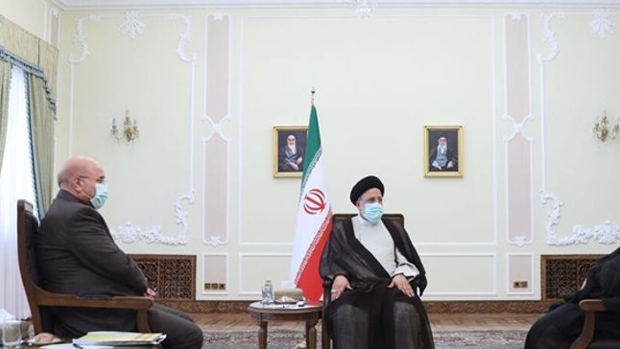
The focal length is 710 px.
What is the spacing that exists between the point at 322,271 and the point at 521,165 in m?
5.31

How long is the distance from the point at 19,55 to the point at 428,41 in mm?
5050

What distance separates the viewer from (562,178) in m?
9.27

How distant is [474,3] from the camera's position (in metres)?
9.57

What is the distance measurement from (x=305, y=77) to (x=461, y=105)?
2.12 m

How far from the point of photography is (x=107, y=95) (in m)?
9.92

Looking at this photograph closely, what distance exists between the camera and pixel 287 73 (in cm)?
972

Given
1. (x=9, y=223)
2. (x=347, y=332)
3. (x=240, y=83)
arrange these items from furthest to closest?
1. (x=240, y=83)
2. (x=9, y=223)
3. (x=347, y=332)

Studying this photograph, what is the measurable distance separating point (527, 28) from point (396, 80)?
189cm

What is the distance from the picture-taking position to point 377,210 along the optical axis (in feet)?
16.0

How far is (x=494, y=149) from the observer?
938cm

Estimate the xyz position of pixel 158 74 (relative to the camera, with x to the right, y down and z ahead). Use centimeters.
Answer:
(-203, -135, 987)

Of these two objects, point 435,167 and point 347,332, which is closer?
point 347,332

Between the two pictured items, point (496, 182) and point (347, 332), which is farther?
point (496, 182)

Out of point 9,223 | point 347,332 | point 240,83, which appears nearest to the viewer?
point 347,332

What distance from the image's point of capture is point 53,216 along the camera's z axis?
3.34m

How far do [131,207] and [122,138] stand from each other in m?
0.94

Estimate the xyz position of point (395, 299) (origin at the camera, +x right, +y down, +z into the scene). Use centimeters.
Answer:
(55, 80, 452)

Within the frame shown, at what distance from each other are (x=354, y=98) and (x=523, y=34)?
243 centimetres

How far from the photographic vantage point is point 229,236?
9.55 metres

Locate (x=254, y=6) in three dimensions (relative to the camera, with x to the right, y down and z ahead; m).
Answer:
(-0.73, -2.27, 9.83)

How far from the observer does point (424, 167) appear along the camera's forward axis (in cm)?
941

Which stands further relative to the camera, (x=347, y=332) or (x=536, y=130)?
(x=536, y=130)
